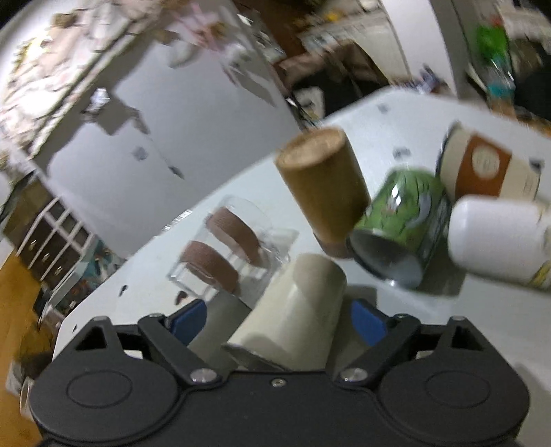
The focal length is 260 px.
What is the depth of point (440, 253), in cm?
21.2
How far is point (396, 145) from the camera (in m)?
0.354
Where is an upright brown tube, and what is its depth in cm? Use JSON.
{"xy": [320, 186], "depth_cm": 20.4}
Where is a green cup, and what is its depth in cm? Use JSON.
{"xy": [403, 224], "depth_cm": 17.3}
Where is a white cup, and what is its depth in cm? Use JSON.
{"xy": [499, 237], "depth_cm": 13.6}
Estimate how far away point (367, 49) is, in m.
1.548
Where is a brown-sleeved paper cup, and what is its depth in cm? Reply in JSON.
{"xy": [482, 169], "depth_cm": 17.0}
